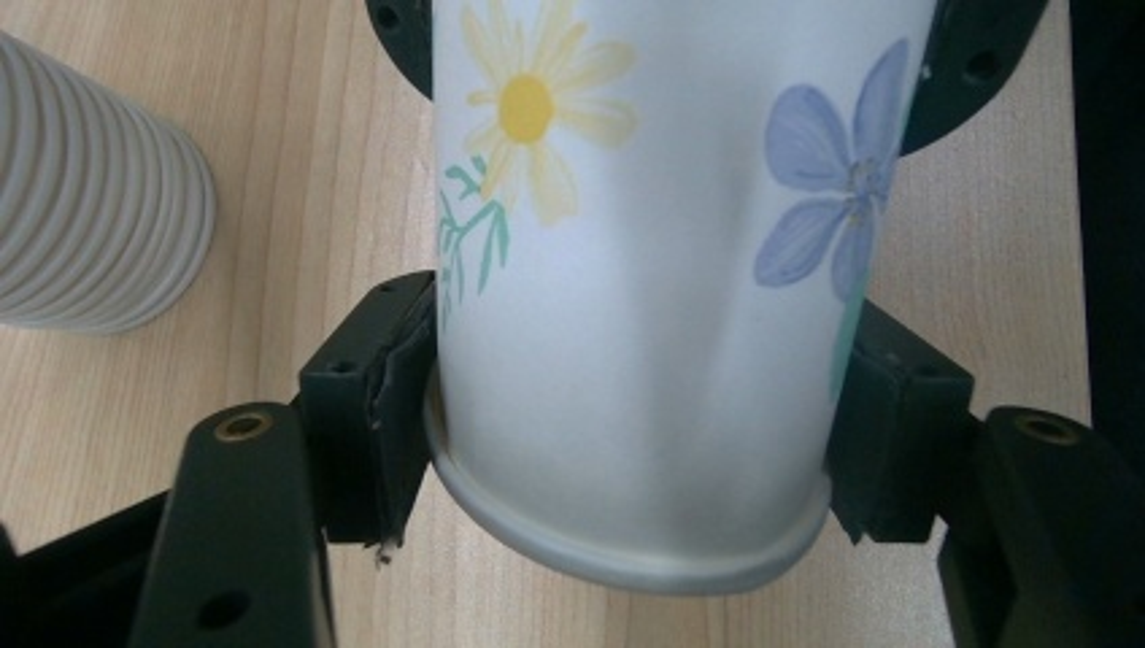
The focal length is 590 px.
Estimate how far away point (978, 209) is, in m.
0.150
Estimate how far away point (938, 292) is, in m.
0.148
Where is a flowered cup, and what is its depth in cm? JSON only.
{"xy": [671, 136], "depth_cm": 4.7}
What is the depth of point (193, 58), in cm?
19.1
